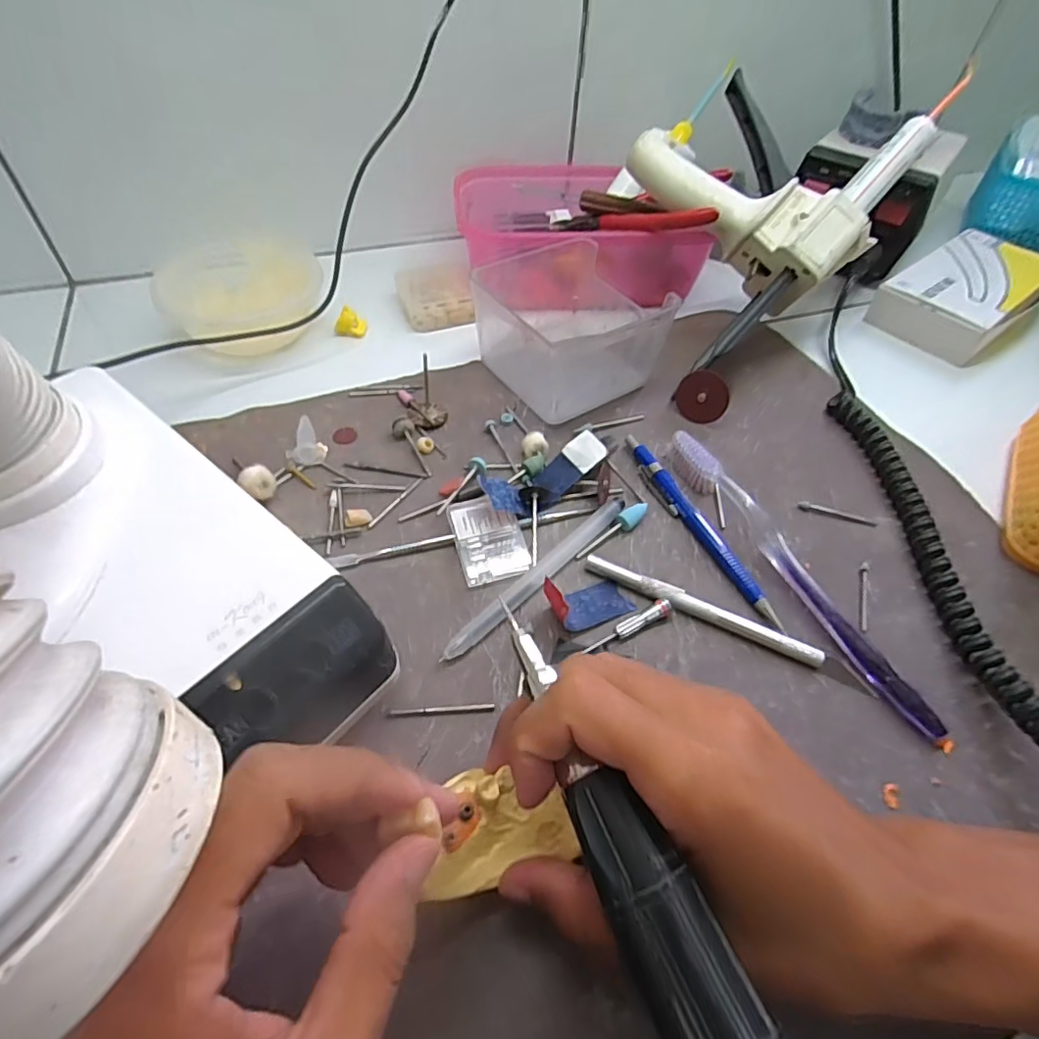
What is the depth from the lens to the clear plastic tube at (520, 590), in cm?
29.3
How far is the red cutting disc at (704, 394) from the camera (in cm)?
36.6
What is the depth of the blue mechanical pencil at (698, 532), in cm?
31.5
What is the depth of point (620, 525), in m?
0.305
